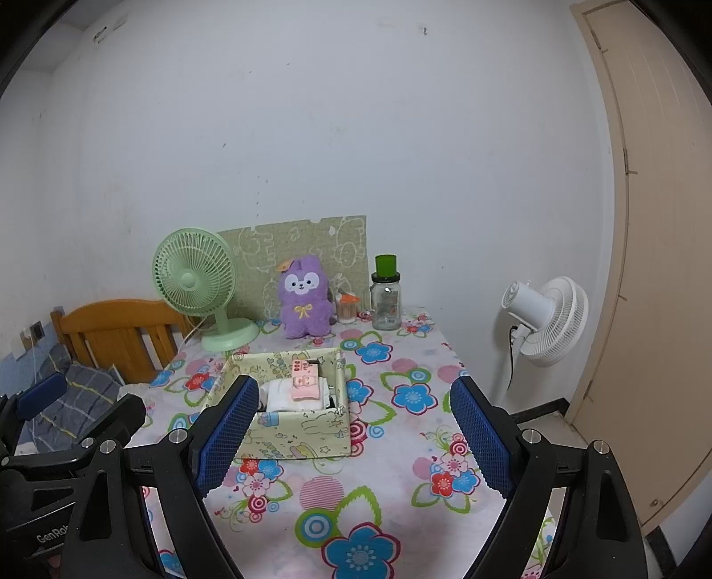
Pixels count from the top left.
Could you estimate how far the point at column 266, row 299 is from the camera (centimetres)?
I'd estimate 80.4 centimetres.
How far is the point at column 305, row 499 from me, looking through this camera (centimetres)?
Its depth is about 28.3 centimetres.
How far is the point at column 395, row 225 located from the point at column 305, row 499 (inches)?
About 26.9 inches apart.
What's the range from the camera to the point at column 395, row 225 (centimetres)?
I'd say 74.5 centimetres.
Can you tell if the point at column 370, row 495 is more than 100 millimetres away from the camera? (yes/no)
yes
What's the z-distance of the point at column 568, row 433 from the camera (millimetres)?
It's about 979 millimetres away.
